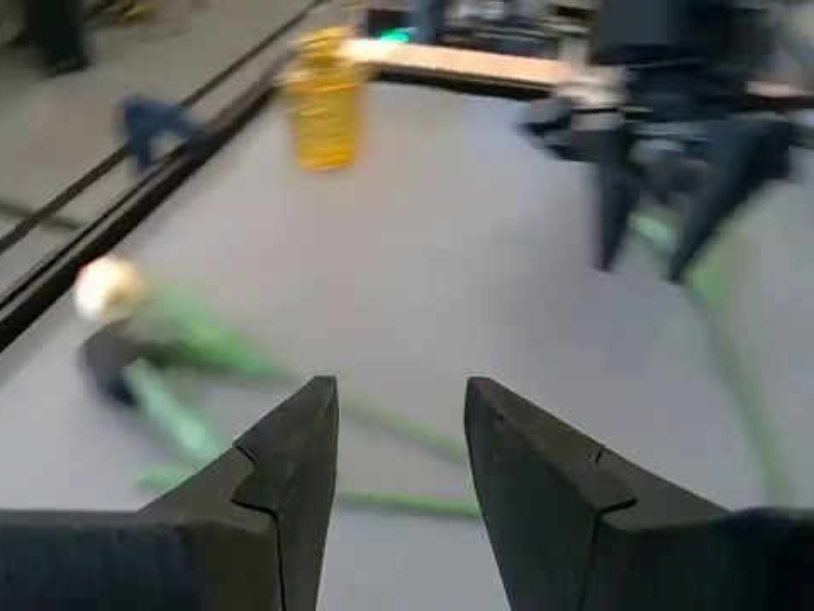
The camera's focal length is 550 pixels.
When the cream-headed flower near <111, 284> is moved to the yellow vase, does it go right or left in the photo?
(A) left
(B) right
(B) right
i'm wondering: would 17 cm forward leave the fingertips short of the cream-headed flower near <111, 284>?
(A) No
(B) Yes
(B) Yes
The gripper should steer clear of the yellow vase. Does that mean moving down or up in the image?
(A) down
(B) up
(A) down
